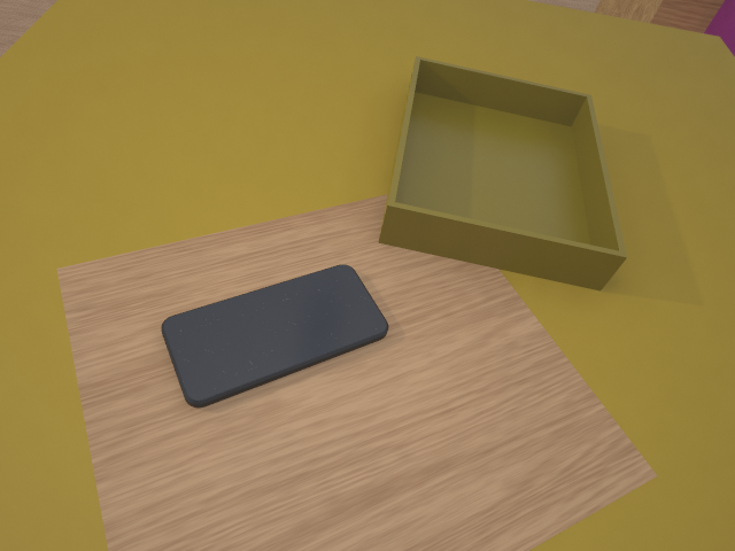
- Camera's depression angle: 50 degrees
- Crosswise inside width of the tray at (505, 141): 17.7 cm
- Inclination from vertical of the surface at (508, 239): 0 degrees
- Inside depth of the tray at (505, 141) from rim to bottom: 3.7 cm
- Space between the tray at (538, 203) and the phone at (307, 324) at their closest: 4.1 cm
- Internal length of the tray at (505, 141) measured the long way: 22.2 cm
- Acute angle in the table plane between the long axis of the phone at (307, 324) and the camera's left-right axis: 28 degrees
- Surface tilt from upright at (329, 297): 90 degrees
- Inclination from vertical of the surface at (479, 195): 90 degrees
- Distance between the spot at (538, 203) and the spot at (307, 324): 25.4 cm
